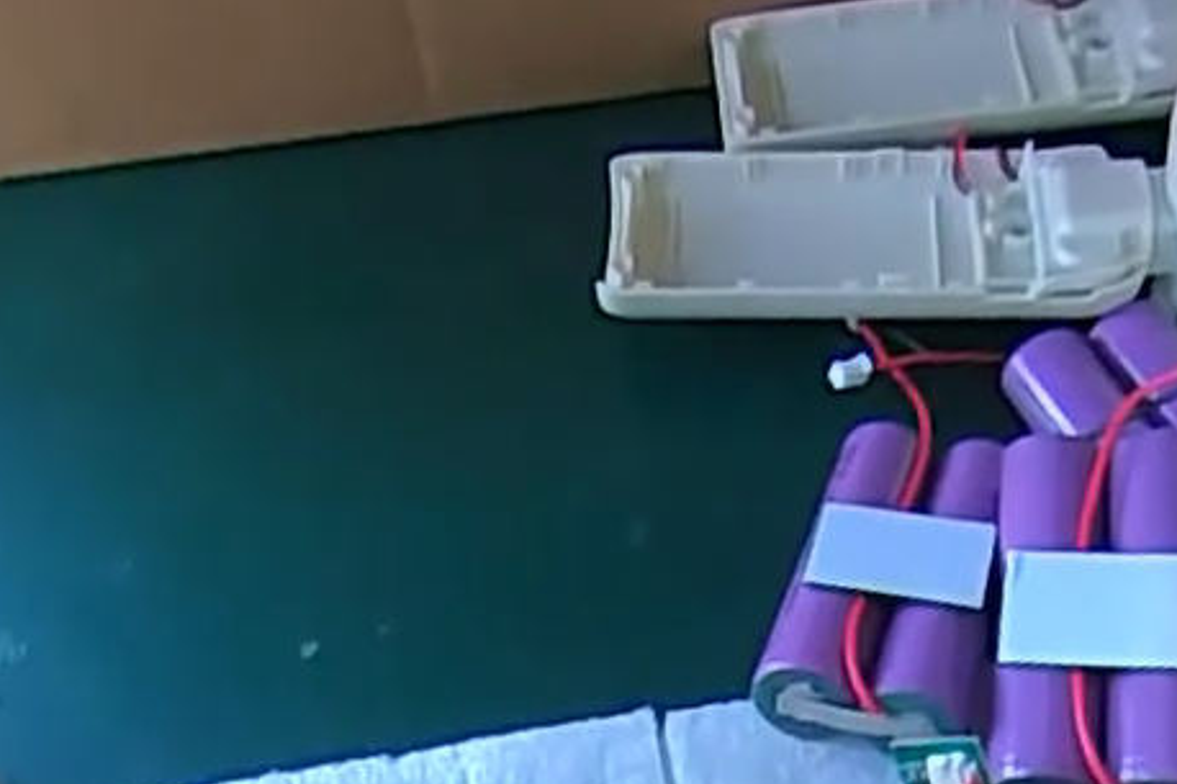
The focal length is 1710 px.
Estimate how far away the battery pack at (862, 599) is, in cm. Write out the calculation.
Opposite edges: (877, 420), (877, 742)
Real span ≈ 5.6 cm
Span in the image = 742 - 420 = 322 px
Distance = focal length * real span / span in the image = 1710 * 5.6 / 322 = 29.7 cm
